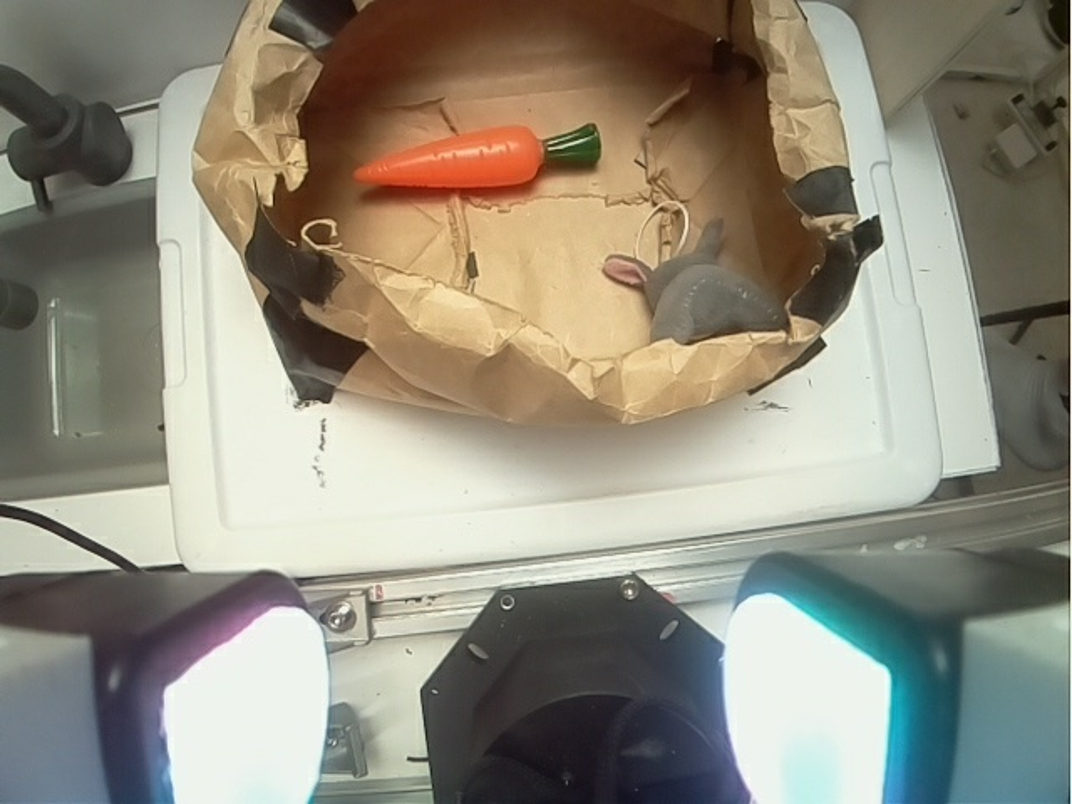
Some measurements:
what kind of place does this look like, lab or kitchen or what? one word Lab
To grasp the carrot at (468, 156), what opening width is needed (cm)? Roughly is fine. 3
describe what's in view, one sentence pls A gripper camera looks down at an open brown paper bag patched with black tape, holding a toy carrot and a grey plush animal, on top of a white plastic surface.
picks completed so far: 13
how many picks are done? 13 picks
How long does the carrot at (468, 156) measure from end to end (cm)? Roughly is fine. 13
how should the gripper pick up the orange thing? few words Grasp across its thick middle
